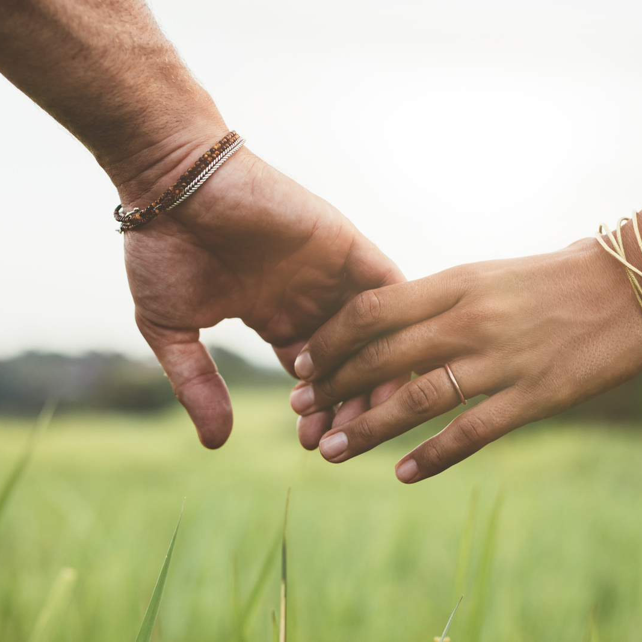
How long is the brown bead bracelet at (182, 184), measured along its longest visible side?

68 mm

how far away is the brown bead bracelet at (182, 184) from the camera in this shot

278 mm

